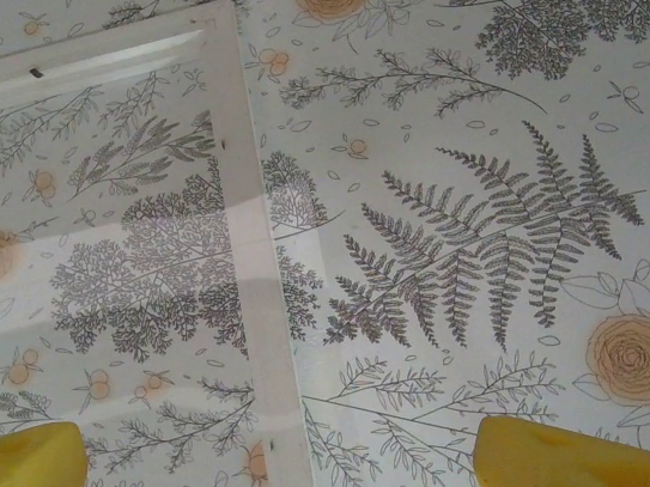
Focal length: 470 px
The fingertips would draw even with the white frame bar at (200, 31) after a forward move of 22.4 cm.
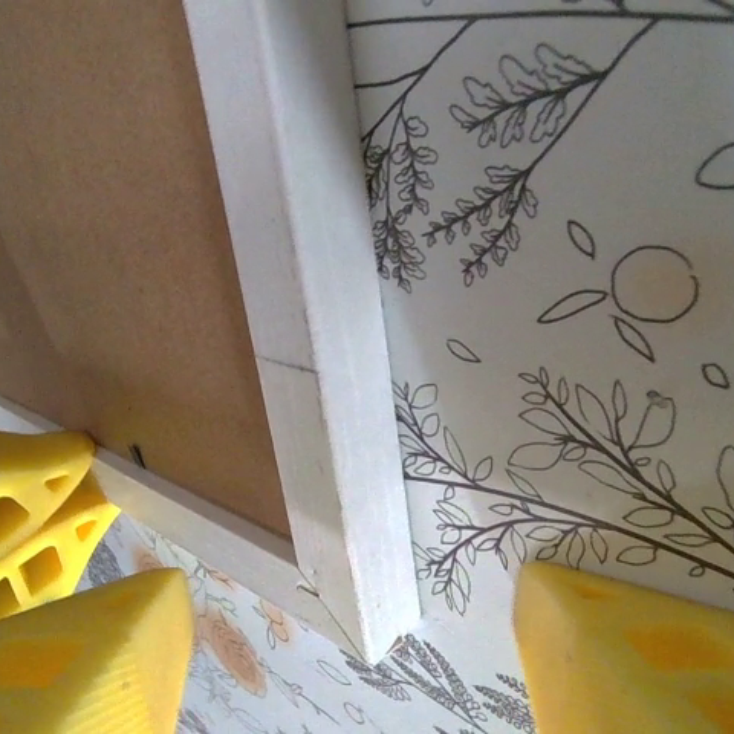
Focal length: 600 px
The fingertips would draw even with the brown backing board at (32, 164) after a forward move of 7.9 cm.
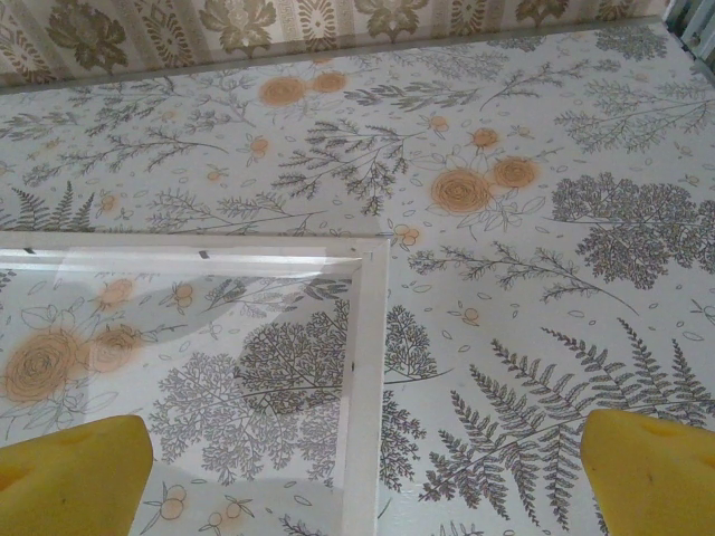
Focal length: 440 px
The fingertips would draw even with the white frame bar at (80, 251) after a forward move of 19.5 cm.
